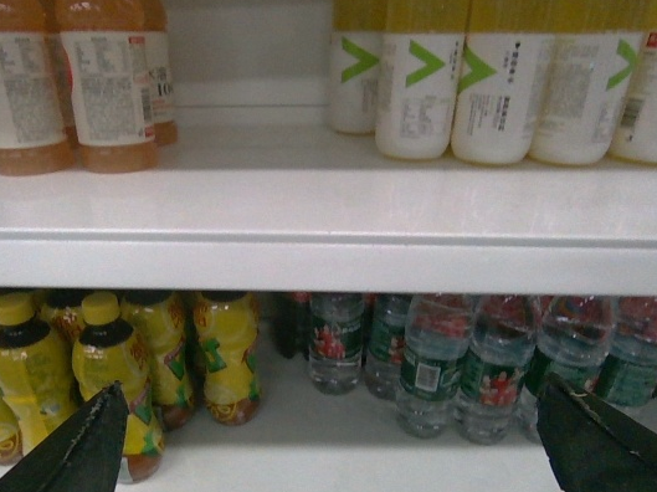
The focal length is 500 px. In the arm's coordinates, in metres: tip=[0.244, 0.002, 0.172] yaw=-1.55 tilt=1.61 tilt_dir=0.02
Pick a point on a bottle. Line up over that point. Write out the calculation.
Bottle: pixel (427, 14)
Going straight down, the gripper lands: below the picture
Gap right in the picture ≈ 0.107 m
Gap up in the picture ≈ 0.363 m
Picture right, in the arm's axes = (cos(yaw), sin(yaw)) = (cos(-1.55), sin(-1.55)) = (0.021, -1.000)
Picture up, in the arm's axes = (-sin(yaw), cos(yaw)) = (1.000, 0.021)
Move = gap right × picture right + gap up × picture up = 0.107 × (0.021, -1.000) + 0.363 × (1.000, 0.021) = (0.365, -0.099) m
Goal = tip + move = (0.244, 0.002) + (0.365, -0.099) = (0.609, -0.097) m
Length of the move = √(0.365² + (-0.099)²) = 0.378 m
Lined up to begin with (within 0.02 m)? 0.378 ≥ 0.02, so no
